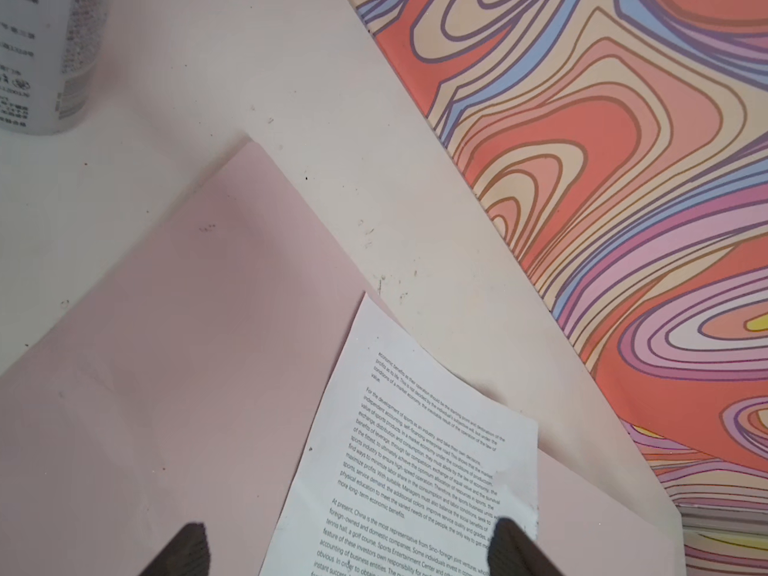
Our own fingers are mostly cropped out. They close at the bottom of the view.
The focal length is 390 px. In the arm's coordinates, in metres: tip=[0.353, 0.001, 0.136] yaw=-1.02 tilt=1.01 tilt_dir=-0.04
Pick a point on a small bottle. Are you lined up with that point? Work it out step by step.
Small bottle: at (9, 34)
Where the gripper would land if it went straight down: (161, 510)
Error right in the picture ≈ -0.088 m
Error up in the picture ≈ 0.145 m
Picture right, in the arm's axes = (cos(yaw), sin(yaw)) = (cos(-1.02), sin(-1.02)) = (0.523, -0.852)
Picture up, in the arm's axes = (-sin(yaw), cos(yaw)) = (0.852, 0.523)
Move = error right * picture right + error up * picture up = -0.088 * (0.523, -0.852) + 0.145 * (0.852, 0.523) = (0.078, 0.151) m
Goal = tip + move = (0.353, 0.001) + (0.078, 0.151) = (0.431, 0.152) m
Distance to move = sqrt(0.078^2 + 0.151^2) = 0.170 m
Lined up (within 0.02 m)? 0.170 >= 0.02, so no
